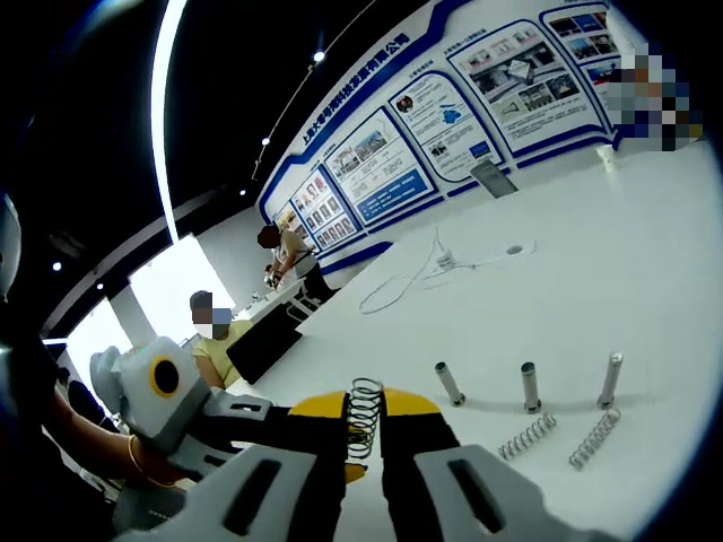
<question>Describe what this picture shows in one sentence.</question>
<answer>A gripper with yellow-tipped fingers holds a coil spring over a white table with upright metal pins and loose springs, in a room with people and blue-and-white wall displays.</answer>
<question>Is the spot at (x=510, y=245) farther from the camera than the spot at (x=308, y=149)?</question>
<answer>no</answer>
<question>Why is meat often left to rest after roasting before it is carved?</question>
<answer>So it keeps more of its juices</answer>
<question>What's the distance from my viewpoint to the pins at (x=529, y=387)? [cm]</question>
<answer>14.0 cm</answer>
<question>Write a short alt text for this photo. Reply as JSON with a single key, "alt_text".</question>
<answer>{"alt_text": "A gripper holding a metal spring above a white table, with metal pins, more springs and wall display panels beyond"}</answer>
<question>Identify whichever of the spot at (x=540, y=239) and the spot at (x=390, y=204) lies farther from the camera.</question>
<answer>the spot at (x=390, y=204)</answer>
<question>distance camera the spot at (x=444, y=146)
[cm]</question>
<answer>186.6 cm</answer>
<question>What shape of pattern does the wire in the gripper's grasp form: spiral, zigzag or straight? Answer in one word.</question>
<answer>Spiral</answer>
